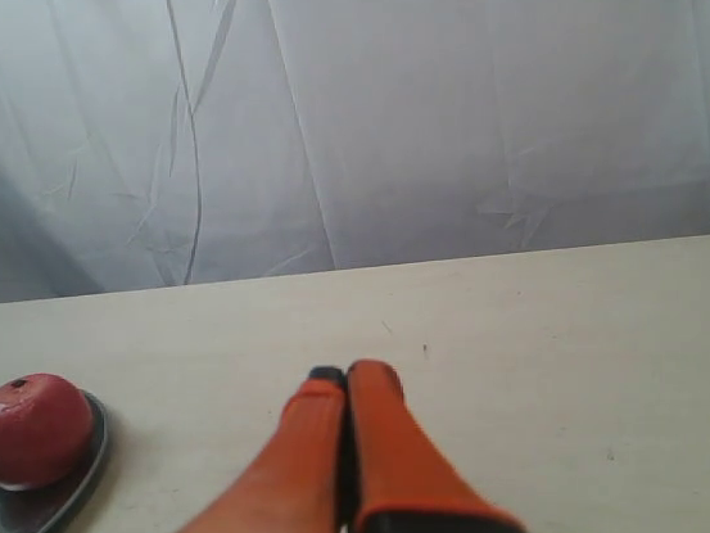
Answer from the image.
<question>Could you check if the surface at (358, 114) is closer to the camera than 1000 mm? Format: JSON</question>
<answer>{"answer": true}</answer>
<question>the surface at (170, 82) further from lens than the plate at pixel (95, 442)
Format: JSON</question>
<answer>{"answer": true}</answer>
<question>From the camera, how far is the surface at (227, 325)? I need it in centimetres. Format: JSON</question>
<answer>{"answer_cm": 66.1}</answer>
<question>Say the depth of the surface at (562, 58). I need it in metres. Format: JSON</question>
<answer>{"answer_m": 0.692}</answer>
